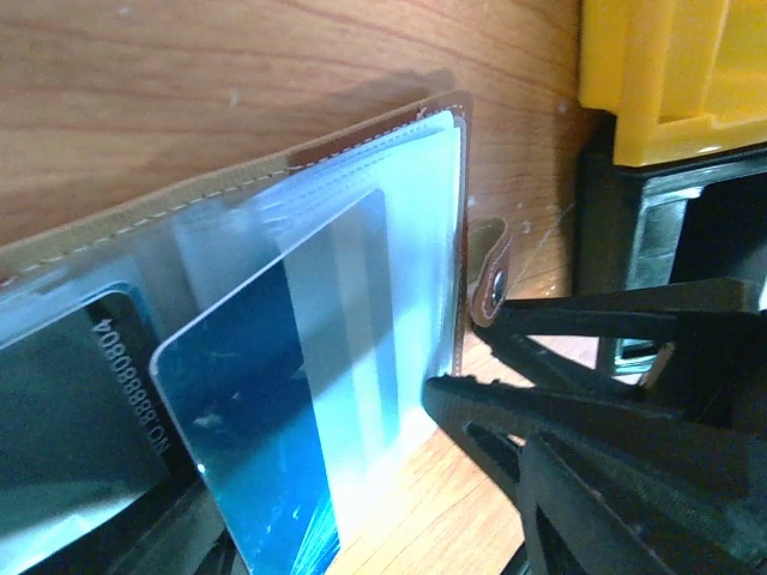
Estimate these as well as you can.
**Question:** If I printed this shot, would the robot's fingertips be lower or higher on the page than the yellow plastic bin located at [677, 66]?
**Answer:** lower

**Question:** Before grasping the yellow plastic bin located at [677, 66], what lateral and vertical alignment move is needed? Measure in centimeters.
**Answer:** 8.8 cm to the right, 7.4 cm up

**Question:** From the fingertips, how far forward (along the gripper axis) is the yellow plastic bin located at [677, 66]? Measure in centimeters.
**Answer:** 8.5 cm

